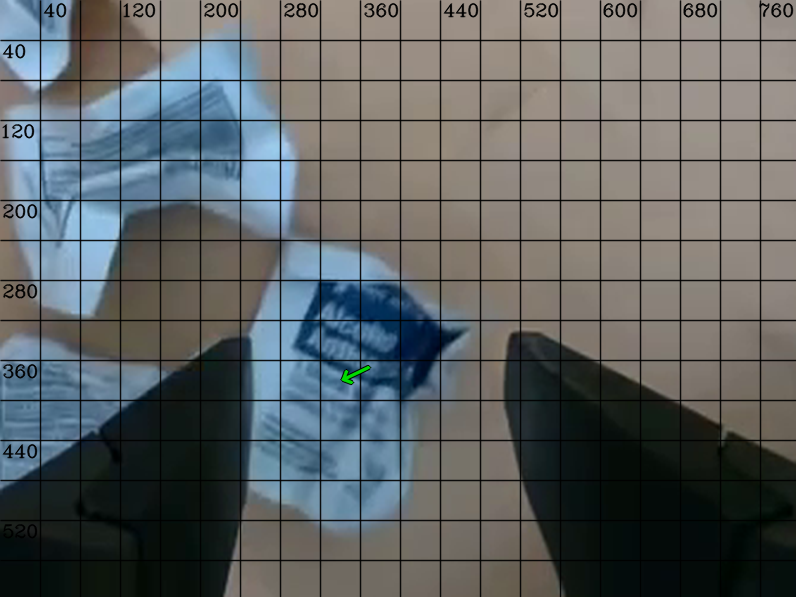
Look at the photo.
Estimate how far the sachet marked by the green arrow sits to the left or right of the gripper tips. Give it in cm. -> 0.4cm to the left
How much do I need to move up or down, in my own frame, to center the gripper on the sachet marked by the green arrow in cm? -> 0.9cm down
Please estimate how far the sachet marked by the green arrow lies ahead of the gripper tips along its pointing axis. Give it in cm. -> approximately 1.1cm
